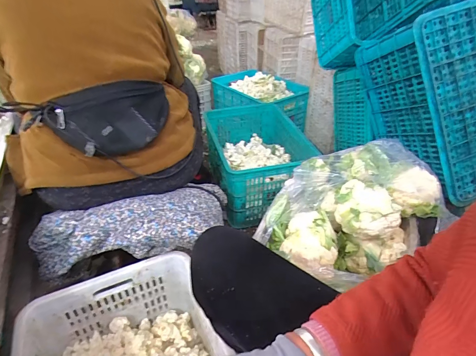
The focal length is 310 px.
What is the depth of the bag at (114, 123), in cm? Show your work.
Edges: (45, 124), (167, 100)
Real size ≈ 26.8 cm
Apparent size = √((167 − 45)² + (124 − 100)²) = 124 px
Distance = focal length × real size ÷ apparent size = 310 × 26.8 ÷ 124 = 67.0 cm
